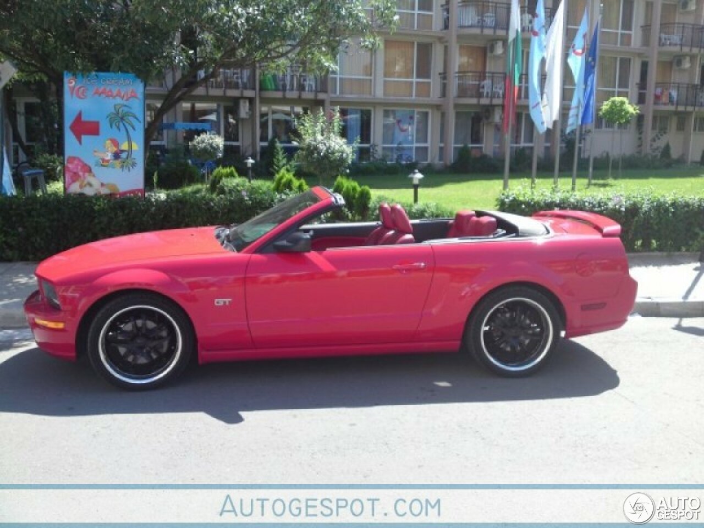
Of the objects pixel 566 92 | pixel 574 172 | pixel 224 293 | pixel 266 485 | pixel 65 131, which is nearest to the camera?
pixel 266 485

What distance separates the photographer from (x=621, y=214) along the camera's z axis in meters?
10.3

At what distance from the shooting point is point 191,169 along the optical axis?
2097 centimetres

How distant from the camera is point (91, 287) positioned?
493cm

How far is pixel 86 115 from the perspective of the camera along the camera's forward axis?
33.2ft

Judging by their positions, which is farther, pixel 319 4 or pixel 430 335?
pixel 319 4

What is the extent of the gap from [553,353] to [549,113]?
36.4ft

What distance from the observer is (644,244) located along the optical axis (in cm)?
1059

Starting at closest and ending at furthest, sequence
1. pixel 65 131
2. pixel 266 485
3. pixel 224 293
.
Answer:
pixel 266 485, pixel 224 293, pixel 65 131

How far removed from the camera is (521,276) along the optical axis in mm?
5375

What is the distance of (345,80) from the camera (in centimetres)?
3003

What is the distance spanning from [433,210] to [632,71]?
2909 cm

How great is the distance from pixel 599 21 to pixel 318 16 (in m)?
9.48

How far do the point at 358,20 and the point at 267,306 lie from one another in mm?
7255

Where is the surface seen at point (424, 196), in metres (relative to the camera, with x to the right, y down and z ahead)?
(2.08, -1.92, 19.80)

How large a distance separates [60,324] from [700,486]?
13.9ft

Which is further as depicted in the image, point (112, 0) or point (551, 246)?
point (112, 0)

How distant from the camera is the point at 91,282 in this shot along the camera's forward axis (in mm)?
4941

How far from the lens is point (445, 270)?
5.32 m

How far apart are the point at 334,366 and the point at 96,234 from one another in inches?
202

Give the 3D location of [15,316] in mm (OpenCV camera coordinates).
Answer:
(-3350, 523, 6918)

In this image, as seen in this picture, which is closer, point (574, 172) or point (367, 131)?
point (574, 172)

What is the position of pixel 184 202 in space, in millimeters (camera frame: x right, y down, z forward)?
(-2355, -862, 9766)
